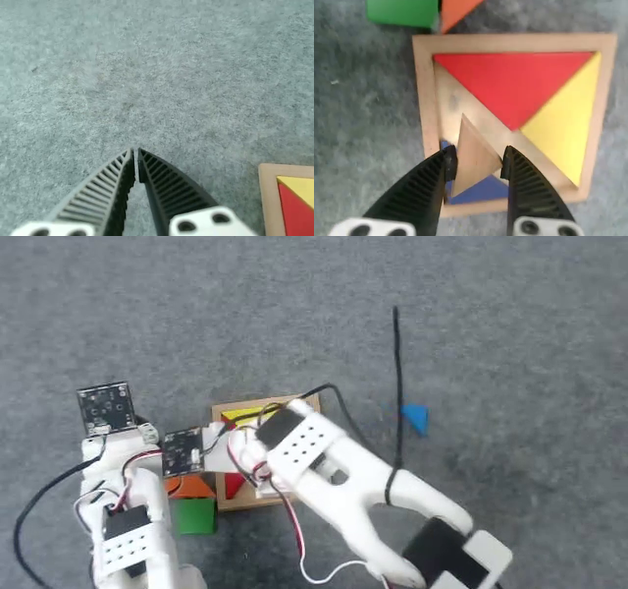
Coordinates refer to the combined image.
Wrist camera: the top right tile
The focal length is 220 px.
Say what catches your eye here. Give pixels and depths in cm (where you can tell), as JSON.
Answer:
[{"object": "tan triangle", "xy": [470, 163]}, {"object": "tray", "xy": [422, 98], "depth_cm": 12.8}]

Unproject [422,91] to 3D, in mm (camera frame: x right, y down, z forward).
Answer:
(-31, -15, 127)

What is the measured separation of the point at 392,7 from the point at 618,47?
14.0 cm

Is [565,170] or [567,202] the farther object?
[567,202]

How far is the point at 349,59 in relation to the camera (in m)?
0.124

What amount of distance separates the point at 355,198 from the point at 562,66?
162 millimetres

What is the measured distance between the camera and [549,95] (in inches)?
5.50

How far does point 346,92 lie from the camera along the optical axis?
0.130 m

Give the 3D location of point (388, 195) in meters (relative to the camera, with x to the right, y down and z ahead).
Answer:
(-0.034, 0.030, 0.086)

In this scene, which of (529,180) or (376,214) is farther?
(529,180)

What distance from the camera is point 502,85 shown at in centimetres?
13.4

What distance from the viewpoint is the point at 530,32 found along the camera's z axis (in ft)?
0.440

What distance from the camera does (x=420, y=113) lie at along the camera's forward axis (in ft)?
0.429

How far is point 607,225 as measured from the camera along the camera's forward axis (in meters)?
0.199

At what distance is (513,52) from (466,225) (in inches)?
5.29

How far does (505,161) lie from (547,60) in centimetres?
6.5

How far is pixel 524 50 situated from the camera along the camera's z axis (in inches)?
5.08

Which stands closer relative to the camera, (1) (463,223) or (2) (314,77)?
(2) (314,77)
